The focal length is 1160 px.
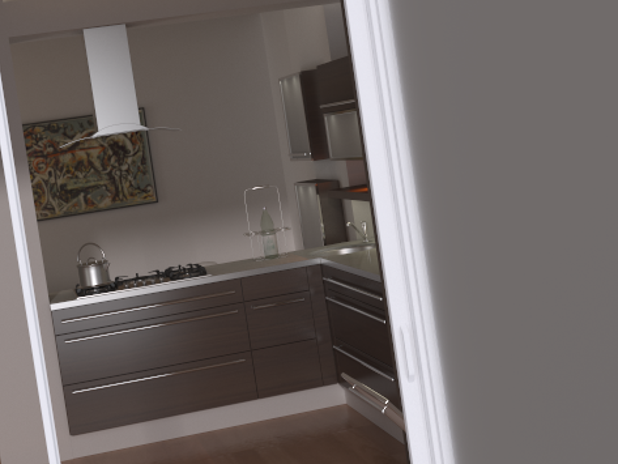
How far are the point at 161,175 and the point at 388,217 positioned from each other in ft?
20.8

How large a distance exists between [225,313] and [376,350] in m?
1.08

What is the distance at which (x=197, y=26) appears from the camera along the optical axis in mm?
9638

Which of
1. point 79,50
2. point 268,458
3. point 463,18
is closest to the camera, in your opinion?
point 463,18

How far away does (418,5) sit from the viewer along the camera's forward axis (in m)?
3.41

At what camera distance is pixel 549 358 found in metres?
3.58

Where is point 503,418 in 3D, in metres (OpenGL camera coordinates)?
(0.58, -0.56, -3.55)

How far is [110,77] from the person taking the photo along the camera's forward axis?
262 inches

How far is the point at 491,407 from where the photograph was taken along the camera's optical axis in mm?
3537

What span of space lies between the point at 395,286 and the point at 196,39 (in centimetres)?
650

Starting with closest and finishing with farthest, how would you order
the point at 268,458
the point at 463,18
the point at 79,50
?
1. the point at 463,18
2. the point at 268,458
3. the point at 79,50

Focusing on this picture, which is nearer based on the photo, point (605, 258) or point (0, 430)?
point (605, 258)

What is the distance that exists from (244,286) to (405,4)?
11.7ft

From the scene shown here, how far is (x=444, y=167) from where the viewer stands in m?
3.46

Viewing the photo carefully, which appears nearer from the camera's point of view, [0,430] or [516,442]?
[516,442]

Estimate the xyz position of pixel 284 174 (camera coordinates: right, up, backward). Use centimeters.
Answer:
(-21, 49, -988)

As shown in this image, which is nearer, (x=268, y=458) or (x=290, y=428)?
(x=268, y=458)

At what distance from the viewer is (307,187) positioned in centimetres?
791

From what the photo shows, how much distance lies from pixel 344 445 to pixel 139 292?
1.46 m

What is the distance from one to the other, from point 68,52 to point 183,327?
11.7 feet

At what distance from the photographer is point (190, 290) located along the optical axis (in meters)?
6.69

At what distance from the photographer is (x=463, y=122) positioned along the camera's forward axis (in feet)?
11.4

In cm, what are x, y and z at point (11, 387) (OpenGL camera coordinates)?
(-169, -88, -655)
